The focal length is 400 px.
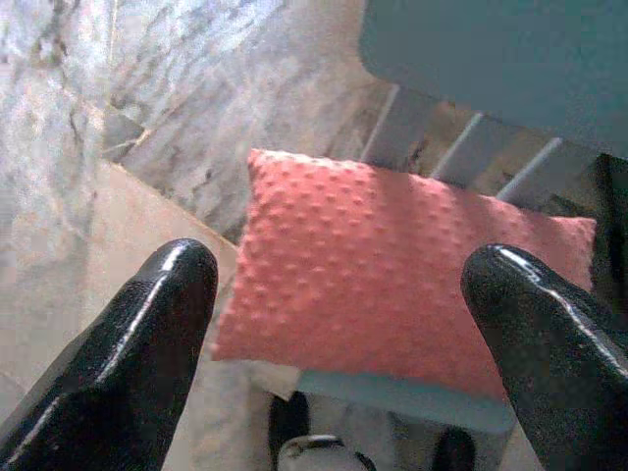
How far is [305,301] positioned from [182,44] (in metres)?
0.75

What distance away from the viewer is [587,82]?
341mm

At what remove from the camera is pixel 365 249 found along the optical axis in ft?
1.32

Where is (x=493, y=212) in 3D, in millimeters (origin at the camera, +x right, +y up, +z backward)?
(191, 26, -444)

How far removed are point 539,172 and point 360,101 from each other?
1.785ft

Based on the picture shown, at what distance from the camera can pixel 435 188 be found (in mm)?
444

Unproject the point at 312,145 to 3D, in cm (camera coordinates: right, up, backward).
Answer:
(-1.5, 19.1, -85.3)

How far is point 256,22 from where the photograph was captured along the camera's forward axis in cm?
93.7

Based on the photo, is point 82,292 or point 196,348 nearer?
point 196,348

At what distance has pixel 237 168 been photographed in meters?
0.81

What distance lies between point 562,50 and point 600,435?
350mm

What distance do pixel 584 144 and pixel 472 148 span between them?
10.4 cm

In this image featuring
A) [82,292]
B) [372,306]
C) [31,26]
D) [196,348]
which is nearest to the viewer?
[196,348]

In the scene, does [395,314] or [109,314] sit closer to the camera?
[109,314]

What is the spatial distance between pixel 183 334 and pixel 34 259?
2.504 feet

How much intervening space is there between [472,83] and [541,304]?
335mm

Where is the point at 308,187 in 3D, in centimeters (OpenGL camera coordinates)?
(-1.2, 5.1, -42.7)

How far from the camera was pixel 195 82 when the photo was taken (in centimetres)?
85.7

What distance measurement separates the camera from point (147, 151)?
78.7 cm

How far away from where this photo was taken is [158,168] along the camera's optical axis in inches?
30.67

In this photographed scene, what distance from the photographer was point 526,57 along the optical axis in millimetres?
331

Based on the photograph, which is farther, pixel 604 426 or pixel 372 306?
pixel 372 306

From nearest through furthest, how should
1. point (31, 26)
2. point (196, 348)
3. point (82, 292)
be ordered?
point (196, 348) < point (82, 292) < point (31, 26)
